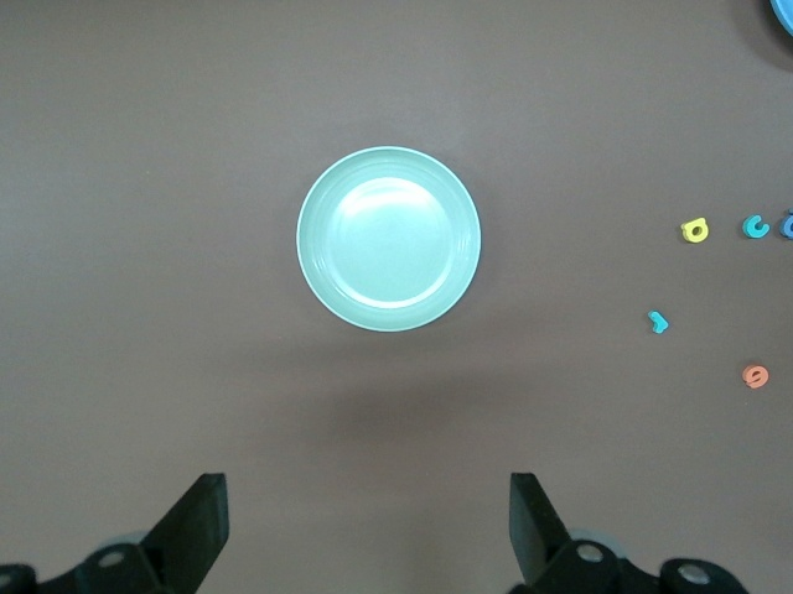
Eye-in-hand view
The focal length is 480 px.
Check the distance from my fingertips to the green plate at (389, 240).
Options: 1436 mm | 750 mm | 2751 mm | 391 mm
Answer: 391 mm
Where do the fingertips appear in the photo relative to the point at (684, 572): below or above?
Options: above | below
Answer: above
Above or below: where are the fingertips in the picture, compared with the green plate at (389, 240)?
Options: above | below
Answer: below
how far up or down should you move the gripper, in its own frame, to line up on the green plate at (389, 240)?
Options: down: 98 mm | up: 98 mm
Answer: up: 98 mm
